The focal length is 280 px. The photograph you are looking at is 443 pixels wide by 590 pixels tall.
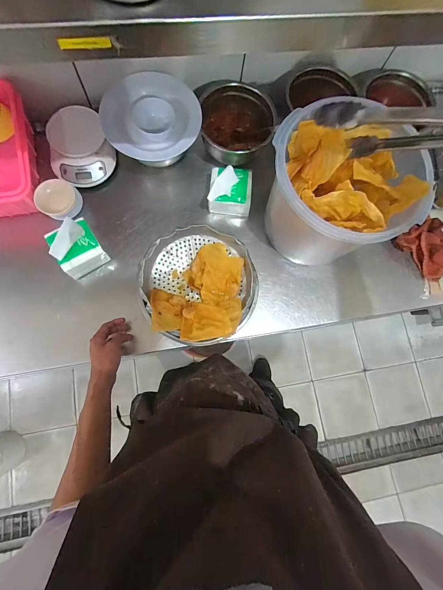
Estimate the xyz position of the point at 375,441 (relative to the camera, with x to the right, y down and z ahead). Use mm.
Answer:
(814, 777, 1491)

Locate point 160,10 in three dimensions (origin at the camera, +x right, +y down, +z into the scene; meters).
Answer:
(-0.073, -0.343, 0.342)

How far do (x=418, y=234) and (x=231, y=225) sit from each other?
471mm

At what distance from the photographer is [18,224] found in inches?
27.34

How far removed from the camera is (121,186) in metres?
0.758

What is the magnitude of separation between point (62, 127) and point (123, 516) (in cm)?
80.0

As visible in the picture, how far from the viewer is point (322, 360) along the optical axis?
152.9 centimetres

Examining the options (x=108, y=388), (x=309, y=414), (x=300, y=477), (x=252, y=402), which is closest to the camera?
(x=300, y=477)

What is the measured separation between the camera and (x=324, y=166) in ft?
1.688

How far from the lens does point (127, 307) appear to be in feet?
2.268

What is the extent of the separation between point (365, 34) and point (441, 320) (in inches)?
55.08

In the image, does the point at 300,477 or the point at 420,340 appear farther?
the point at 420,340

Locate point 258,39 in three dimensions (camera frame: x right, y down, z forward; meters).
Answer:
(0.092, -0.631, 0.702)

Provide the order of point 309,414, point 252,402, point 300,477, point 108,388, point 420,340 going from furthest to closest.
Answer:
1. point 420,340
2. point 309,414
3. point 108,388
4. point 252,402
5. point 300,477

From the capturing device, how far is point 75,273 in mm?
651

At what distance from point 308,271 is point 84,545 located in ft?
2.163

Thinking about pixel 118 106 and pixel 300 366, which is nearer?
pixel 118 106

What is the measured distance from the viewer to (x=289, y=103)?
0.702 meters

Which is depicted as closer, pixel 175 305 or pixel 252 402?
pixel 252 402

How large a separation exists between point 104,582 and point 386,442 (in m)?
1.724

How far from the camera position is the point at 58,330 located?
0.659 meters

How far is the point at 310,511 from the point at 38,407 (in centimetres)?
155.7

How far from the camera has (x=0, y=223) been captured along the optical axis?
0.693 metres
